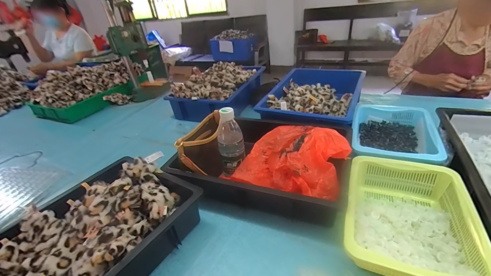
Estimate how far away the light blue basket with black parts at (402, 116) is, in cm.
70.6
